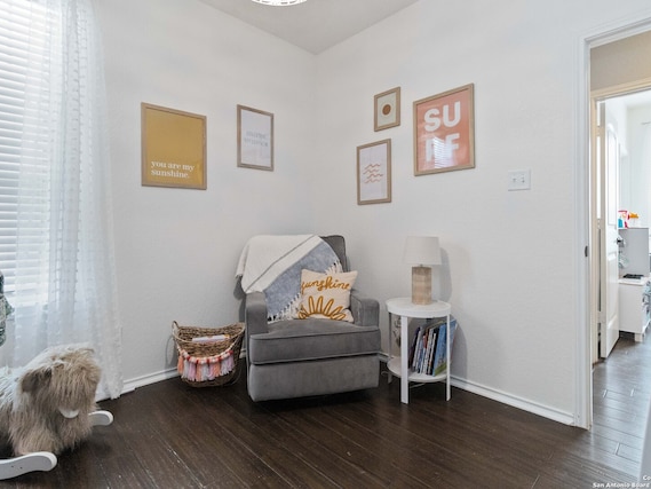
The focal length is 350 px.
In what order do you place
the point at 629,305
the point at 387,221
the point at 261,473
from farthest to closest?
1. the point at 629,305
2. the point at 387,221
3. the point at 261,473

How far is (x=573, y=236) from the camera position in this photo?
1.80 metres

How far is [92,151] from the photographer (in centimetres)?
201

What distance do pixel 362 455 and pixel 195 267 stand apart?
1659 mm

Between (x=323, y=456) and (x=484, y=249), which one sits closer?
(x=323, y=456)

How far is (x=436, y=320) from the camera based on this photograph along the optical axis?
2339 millimetres

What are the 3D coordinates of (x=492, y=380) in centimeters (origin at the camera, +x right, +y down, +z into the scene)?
(100, 82, 212)

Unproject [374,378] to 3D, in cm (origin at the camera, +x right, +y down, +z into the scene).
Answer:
(28, 77, 204)

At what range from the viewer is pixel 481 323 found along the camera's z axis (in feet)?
7.12

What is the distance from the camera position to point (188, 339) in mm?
2389

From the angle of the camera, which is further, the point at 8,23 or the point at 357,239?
the point at 357,239

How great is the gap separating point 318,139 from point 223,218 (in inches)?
47.0

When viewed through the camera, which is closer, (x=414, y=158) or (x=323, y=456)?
(x=323, y=456)

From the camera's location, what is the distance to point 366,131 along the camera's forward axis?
2.83 m

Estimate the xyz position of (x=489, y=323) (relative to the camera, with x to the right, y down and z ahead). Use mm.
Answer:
(988, 476, 2135)

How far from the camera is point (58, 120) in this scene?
1907 mm

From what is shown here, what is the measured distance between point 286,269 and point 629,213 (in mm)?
4168

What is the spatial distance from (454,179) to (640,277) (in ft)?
8.65

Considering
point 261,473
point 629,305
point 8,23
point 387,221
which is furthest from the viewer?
point 629,305

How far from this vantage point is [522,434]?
1.71 metres

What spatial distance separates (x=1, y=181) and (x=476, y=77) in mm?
2713

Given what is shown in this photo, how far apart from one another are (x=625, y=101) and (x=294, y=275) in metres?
4.56

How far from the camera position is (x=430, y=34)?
2.38 metres
